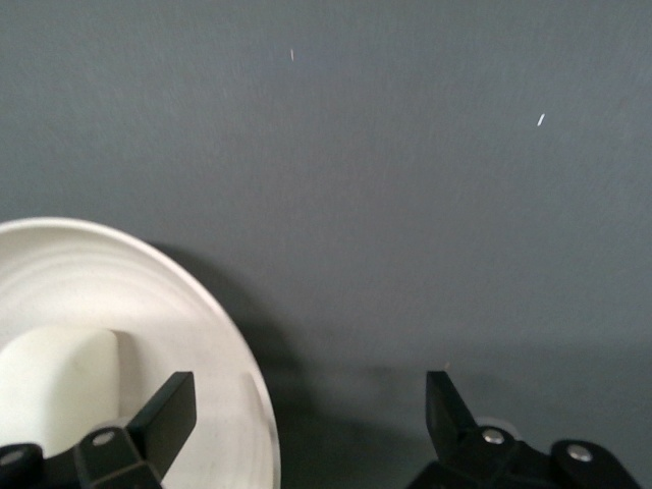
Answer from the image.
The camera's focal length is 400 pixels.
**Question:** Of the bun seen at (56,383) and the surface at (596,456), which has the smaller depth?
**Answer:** That's the surface at (596,456).

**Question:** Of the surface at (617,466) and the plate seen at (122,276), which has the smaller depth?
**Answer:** That's the surface at (617,466).

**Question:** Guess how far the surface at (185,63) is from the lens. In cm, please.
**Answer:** I'd say 17.7 cm.

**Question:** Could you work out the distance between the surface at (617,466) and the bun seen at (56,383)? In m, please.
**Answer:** approx 0.183 m

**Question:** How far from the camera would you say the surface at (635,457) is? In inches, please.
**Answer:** 6.3 in.

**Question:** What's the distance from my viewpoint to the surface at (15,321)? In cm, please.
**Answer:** Approximately 18.9 cm.

